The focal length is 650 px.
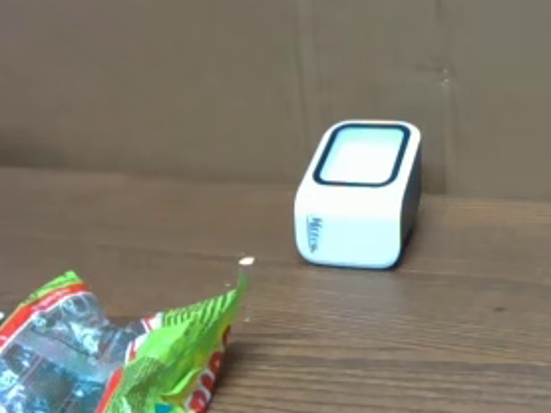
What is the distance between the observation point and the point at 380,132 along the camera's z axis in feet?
1.855

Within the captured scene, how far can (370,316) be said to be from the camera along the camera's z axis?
0.461 metres

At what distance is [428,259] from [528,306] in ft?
0.348

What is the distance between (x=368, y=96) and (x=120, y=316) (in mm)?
315

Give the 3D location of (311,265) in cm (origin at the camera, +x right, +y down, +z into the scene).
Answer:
(3.2, 4.9, 54.6)

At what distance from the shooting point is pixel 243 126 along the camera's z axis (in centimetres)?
73.6

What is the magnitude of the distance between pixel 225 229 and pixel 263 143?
13.7cm

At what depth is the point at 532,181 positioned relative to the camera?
59.9 cm

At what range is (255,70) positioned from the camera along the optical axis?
70.0 cm

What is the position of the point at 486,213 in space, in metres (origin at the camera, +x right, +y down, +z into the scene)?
(0.199, 0.006, 0.587)

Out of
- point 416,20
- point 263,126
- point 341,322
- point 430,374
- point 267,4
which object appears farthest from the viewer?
point 263,126

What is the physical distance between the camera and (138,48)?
761 millimetres

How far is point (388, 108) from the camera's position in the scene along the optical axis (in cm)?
64.2

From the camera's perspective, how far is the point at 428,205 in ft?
2.050

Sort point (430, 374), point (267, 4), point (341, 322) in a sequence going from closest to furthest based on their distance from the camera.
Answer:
point (430, 374) → point (341, 322) → point (267, 4)

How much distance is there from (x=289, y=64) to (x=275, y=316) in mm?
301

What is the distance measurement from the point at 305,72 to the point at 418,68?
122 millimetres

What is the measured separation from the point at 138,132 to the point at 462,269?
0.458 meters

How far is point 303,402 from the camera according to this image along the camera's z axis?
0.388 metres

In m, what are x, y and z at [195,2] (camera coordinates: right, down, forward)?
(-0.078, -0.212, 0.701)

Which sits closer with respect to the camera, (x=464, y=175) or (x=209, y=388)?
(x=209, y=388)

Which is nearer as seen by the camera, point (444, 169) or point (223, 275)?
point (223, 275)

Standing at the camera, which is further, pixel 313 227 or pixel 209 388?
pixel 313 227
